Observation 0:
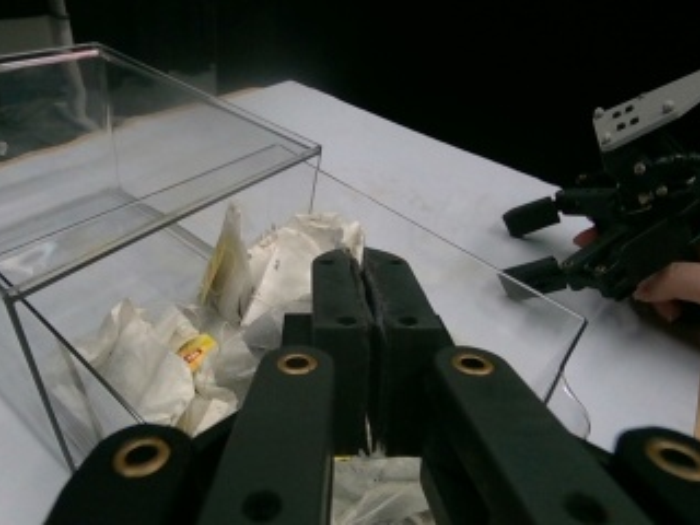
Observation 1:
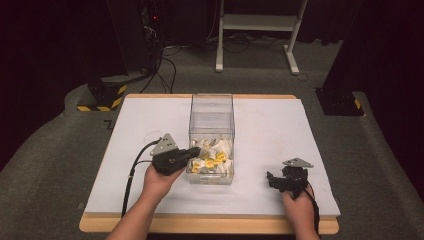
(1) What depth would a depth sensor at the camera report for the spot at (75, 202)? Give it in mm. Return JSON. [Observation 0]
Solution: {"result_mm": 343}
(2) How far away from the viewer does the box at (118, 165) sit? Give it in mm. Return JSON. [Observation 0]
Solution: {"result_mm": 350}
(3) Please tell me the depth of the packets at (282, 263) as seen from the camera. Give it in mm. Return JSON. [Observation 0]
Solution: {"result_mm": 216}
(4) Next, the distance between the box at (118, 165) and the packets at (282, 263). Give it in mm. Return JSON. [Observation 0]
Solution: {"result_mm": 213}
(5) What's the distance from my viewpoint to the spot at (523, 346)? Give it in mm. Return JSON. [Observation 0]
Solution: {"result_mm": 211}
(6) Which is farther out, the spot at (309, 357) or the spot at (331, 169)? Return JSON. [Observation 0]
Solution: {"result": "spot at (331, 169)"}
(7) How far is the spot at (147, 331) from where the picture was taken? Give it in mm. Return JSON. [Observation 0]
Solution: {"result_mm": 192}
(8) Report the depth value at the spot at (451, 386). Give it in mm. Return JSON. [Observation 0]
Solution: {"result_mm": 69}
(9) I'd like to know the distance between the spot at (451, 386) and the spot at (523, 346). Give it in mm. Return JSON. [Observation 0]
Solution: {"result_mm": 156}
